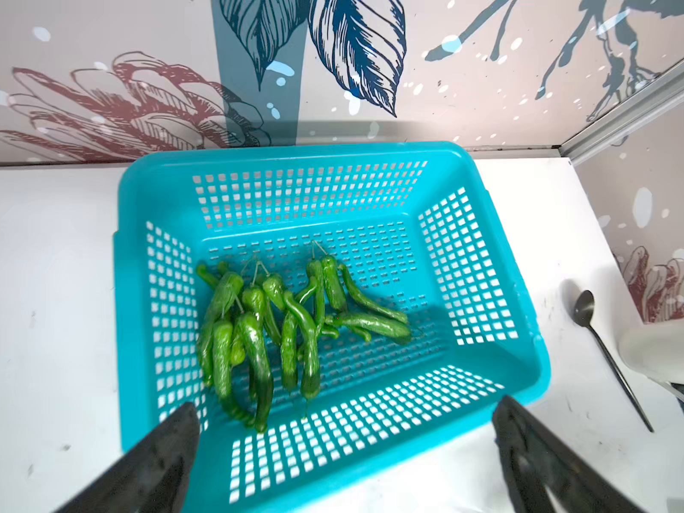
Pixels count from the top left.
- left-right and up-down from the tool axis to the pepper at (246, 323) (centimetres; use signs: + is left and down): [8.7, 8.6]
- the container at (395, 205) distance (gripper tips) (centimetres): 32.0
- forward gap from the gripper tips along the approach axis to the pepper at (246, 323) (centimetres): 14.6
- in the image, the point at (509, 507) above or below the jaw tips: below
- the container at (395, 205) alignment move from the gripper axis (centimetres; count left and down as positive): [-7.3, 3.5]
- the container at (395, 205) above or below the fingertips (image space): above
